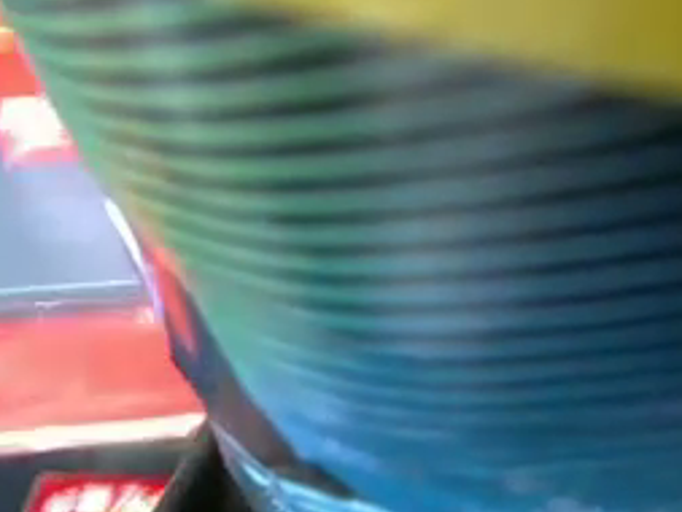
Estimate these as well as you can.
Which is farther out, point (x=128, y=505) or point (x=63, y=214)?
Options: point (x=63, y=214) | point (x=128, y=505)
point (x=128, y=505)

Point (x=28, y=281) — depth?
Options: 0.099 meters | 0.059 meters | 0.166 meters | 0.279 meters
0.279 meters

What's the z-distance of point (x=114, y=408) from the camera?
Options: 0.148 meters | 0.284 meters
0.284 meters

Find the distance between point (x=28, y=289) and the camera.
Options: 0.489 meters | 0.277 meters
0.277 meters

